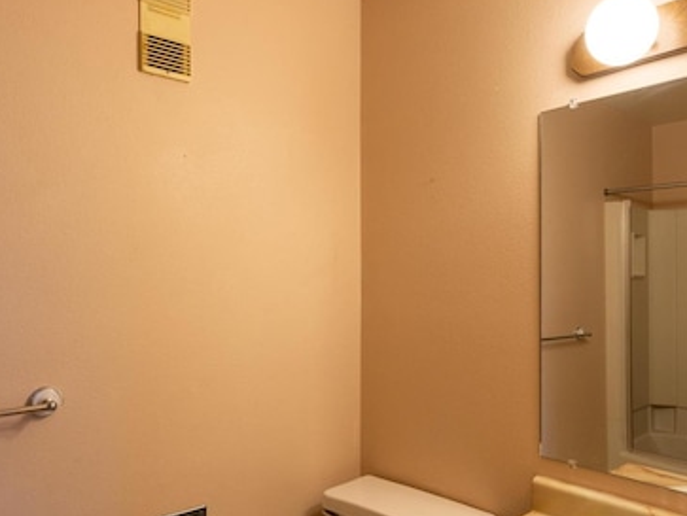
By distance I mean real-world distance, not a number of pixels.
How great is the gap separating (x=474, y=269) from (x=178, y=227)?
84cm

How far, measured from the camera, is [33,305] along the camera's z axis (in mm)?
1303

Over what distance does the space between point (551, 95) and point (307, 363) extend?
1073 millimetres

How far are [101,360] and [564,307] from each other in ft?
3.88

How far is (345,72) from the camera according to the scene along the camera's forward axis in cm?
190

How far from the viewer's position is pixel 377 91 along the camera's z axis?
1.87m

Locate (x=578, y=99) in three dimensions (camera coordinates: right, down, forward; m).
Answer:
(0.59, -0.39, 1.35)

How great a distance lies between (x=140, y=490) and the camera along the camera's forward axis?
1427 mm

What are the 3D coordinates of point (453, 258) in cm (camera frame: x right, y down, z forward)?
(33, 0, 162)

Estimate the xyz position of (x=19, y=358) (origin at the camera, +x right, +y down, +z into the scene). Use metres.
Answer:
(-0.74, 0.23, 1.28)

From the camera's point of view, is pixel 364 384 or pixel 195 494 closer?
pixel 195 494

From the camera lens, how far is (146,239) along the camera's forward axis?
146cm

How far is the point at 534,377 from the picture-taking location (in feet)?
4.64

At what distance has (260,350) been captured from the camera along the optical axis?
166cm

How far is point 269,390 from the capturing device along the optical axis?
5.51 ft

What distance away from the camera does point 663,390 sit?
1211 mm

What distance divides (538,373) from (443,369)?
31 cm

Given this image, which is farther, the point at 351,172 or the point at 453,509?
the point at 351,172

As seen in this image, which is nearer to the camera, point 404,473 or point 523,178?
point 523,178

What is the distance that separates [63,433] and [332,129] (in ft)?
3.91

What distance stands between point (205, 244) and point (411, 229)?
636 mm
